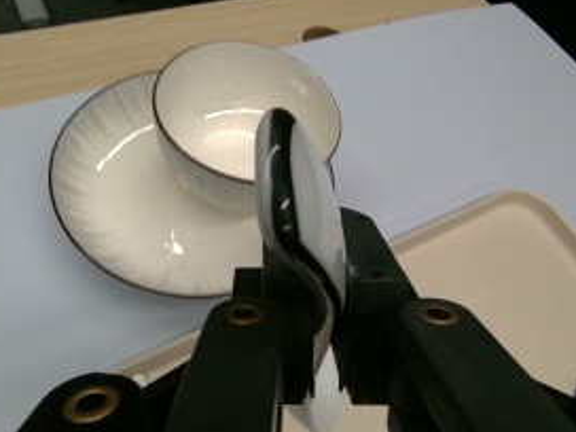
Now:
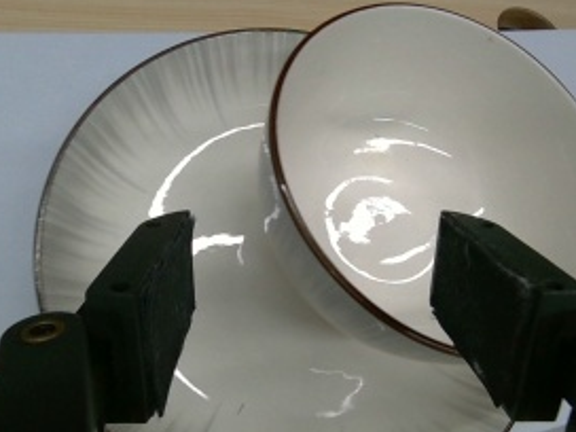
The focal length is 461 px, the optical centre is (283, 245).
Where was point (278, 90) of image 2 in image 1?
[154, 102]
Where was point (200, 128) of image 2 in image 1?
[123, 135]
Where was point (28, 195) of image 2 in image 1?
[34, 193]
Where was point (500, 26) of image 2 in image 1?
[306, 39]
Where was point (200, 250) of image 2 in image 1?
[140, 198]
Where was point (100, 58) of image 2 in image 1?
[53, 112]
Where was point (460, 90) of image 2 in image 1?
[254, 80]
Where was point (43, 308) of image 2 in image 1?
[66, 228]
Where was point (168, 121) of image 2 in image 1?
[104, 135]
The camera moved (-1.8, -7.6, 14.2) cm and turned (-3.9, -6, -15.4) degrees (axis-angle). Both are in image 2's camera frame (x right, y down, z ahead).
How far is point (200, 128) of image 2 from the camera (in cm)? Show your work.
Match in image 1: (123, 135)
Lens distortion: small
With the camera's turn undone = (123, 135) rotated by (3.9, 6, 15.4) degrees = (211, 73)
Parallax in y = 73 − 128 = -55 px
Pixels from centre = 73 − 245 = -172 px
Depth = (focal length × move down − pixels from centre × move ahead) ÷ parallax = (461 × (-7.6) − (-172) × 14.2) ÷ (-55) = (-3503.6 − (-2442.4)) ÷ (-55) = -1061.2 ÷ (-55) = 19.3 cm
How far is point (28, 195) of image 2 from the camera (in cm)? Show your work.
Match in image 1: (34, 193)
Lens distortion: small
With the camera's turn undone = (34, 193) rotated by (3.9, 6, 15.4) degrees = (115, 108)
Parallax in x = 115 − 28 = 87 px
Pixels from centre = 115 − 283 = -168 px
Depth = (focal length × move right − pixels from centre × move ahead) ÷ parallax = (461 × (-1.8) − (-168) × 14.2) ÷ 87 = (-829.8 − (-2385.6)) ÷ 87 = 1555.8 ÷ 87 = 17.9 cm
